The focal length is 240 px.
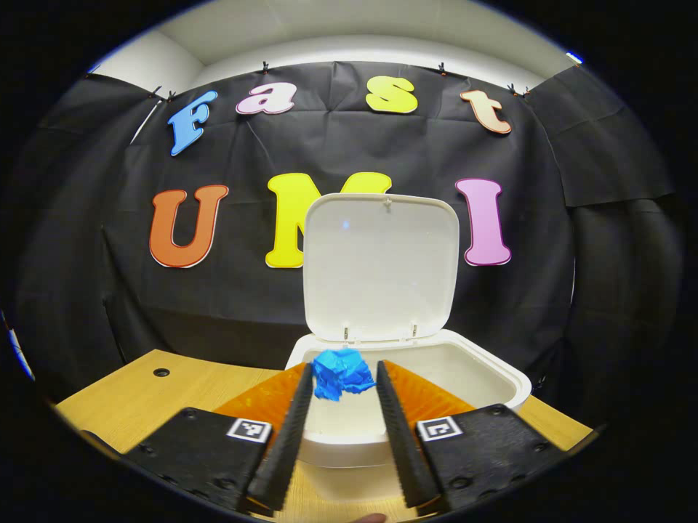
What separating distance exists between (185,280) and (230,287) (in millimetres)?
167

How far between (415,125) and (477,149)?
0.245 m

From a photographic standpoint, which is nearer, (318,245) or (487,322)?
(318,245)

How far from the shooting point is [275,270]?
0.637m

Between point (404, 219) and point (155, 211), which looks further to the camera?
point (155, 211)

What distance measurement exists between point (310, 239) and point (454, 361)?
0.251m

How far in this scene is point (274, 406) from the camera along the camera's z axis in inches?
3.16

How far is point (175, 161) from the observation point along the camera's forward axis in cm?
60.8

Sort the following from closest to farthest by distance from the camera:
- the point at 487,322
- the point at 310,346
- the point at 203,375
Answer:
the point at 310,346, the point at 203,375, the point at 487,322

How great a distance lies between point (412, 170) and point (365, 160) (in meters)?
0.158

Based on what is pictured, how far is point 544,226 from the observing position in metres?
0.595

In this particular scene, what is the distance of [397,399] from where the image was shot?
0.088 m

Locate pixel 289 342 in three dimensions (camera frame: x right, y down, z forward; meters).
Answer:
(-0.173, 0.268, 0.626)

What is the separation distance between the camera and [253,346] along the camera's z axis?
61.9 centimetres

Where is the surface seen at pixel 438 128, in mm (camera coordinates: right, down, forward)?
(324, -554, 673)

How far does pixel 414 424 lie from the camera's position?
0.063m

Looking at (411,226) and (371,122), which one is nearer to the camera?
(411,226)

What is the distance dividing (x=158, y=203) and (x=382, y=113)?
88.5 centimetres

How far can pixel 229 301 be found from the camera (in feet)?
2.017

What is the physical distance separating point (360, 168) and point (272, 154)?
0.290m

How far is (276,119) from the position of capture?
0.640 meters

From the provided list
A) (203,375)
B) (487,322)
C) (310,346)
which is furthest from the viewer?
(487,322)

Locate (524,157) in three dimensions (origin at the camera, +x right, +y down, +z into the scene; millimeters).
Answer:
(642, -439, 584)
